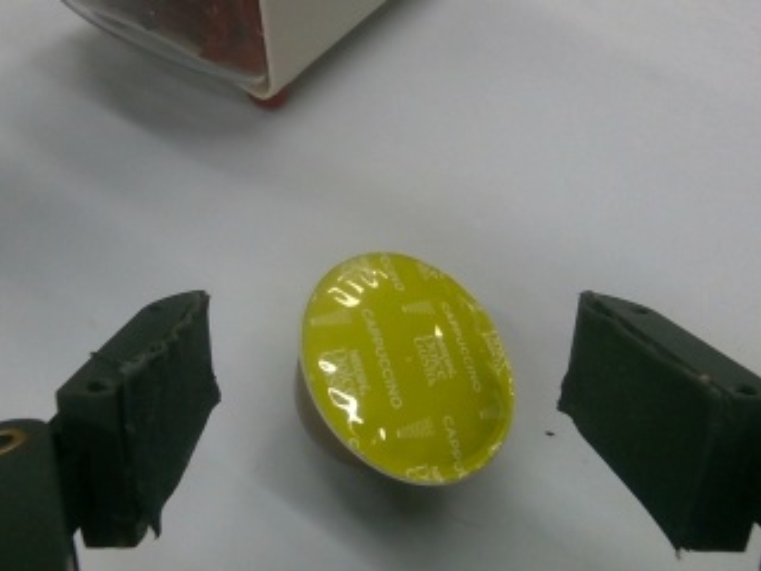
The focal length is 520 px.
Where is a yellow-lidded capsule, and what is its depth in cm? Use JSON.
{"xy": [405, 365], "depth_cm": 11.5}
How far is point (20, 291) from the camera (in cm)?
16.5
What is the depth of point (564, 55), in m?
0.226
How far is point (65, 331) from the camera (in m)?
0.157
